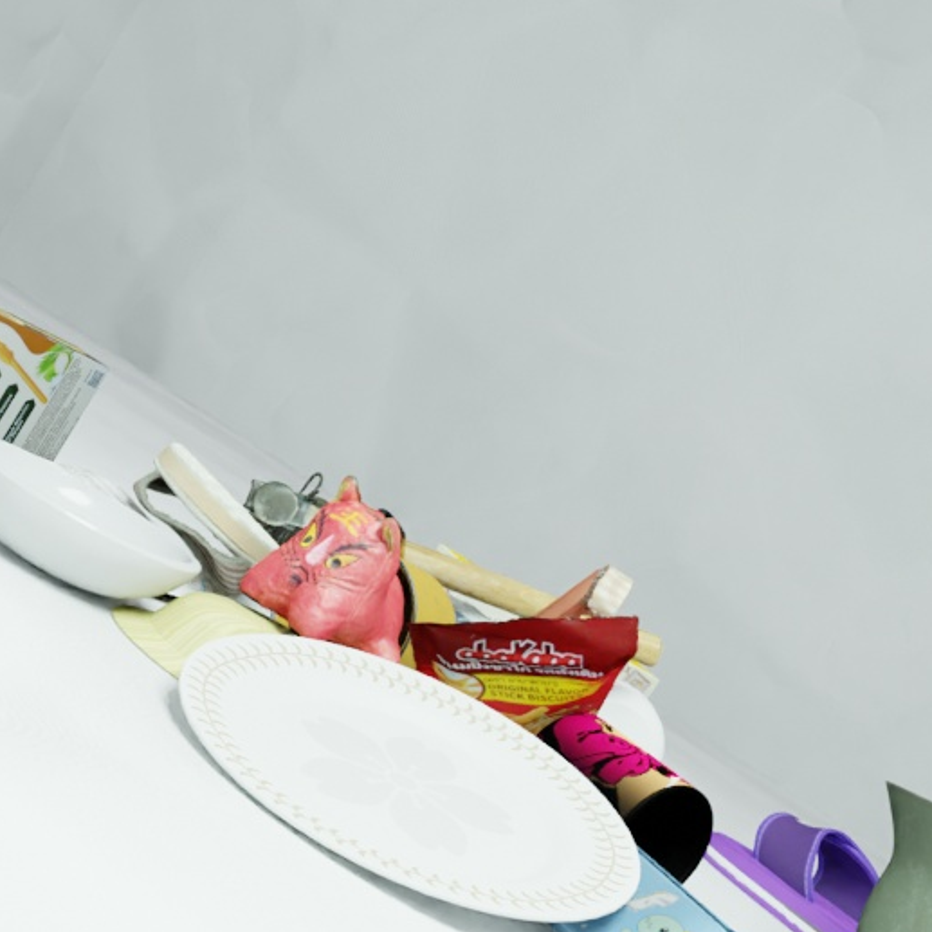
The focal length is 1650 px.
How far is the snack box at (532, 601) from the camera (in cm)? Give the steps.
Opposite edges: (407, 546), (660, 659)
Real size across the line of sight ≈ 23.1 cm
Size in pixels = √((660 − 407)² + (659 − 546)²) = 277 px
Distance from the camera = focal length × real size / size in pixels = 1650 × 23.1 / 277 = 137.6 cm
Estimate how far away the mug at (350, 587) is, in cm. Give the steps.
Opposite edges: (278, 545), (416, 663)
Real size across the line of sight ≈ 12.1 cm
Size in pixels = √((416 − 278)² + (663 − 545)²) = 182 px
Distance from the camera = focal length × real size / size in pixels = 1650 × 12.1 / 182 = 109.7 cm
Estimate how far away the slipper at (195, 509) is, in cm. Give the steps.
Opposite edges: (139, 478), (241, 592)
Real size across the line of sight ≈ 10.4 cm
Size in pixels = √((241 − 139)² + (592 − 478)²) = 153 px
Distance from the camera = focal length × real size / size in pixels = 1650 × 10.4 / 153 = 112.2 cm
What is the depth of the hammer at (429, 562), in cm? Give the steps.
Opposite edges: (338, 488), (544, 610)
Real size across the line of sight ≈ 17.6 cm
Size in pixels = √((544 − 338)² + (610 − 488)²) = 239 px
Distance from the camera = focal length × real size / size in pixels = 1650 × 17.6 / 239 = 121.5 cm
